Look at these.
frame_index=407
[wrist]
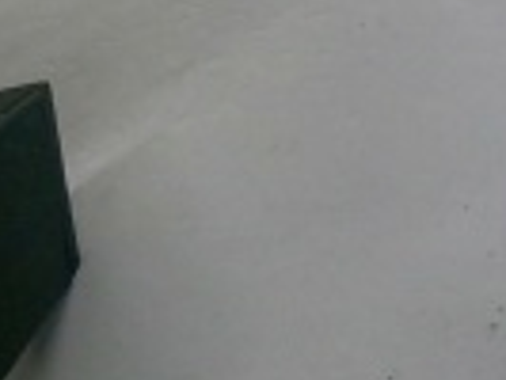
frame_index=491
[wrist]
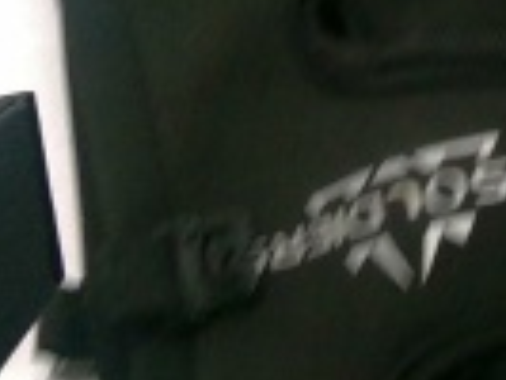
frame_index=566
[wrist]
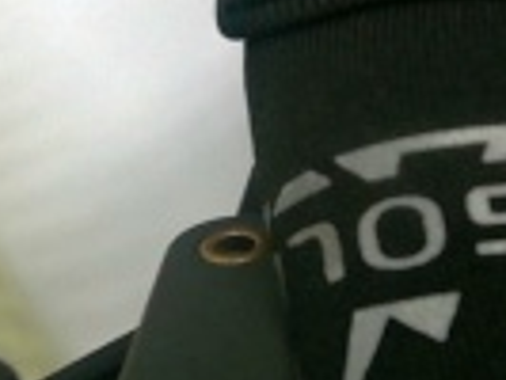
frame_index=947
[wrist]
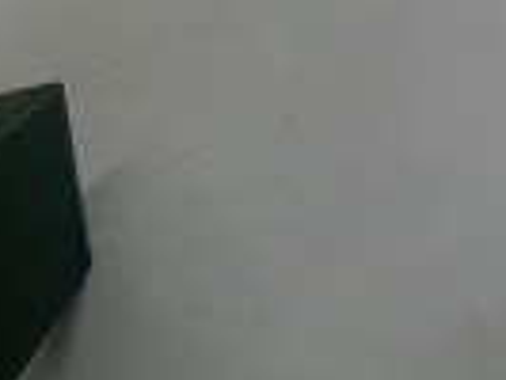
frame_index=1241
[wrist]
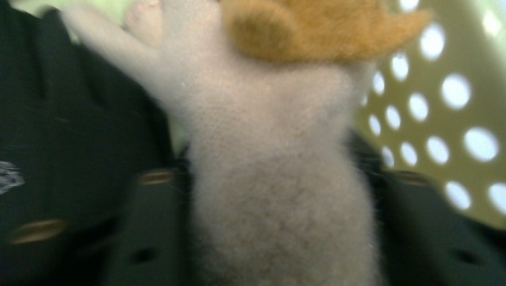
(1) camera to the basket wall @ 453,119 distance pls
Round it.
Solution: About 7 cm.
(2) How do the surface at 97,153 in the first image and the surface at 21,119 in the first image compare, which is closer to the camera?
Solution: I'd say the surface at 21,119 in the first image.
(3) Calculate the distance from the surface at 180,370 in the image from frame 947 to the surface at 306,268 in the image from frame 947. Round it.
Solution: Looks like 2 cm.
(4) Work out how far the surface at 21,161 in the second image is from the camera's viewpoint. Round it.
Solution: I'd estimate 8 cm.
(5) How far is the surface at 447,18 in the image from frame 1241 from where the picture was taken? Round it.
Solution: I'd estimate 7 cm.
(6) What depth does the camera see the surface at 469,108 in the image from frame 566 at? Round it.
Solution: The depth is 7 cm.
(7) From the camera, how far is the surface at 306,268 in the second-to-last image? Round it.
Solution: Looks like 10 cm.
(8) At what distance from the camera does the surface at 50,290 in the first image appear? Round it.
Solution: Around 9 cm.
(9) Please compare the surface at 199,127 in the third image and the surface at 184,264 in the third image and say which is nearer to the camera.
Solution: The surface at 184,264 in the third image is closer to the camera.
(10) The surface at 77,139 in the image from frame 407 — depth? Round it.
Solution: It's about 11 cm away.
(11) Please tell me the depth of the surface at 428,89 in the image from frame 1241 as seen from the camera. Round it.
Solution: Around 8 cm.
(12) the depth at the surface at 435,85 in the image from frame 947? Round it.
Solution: Around 10 cm.
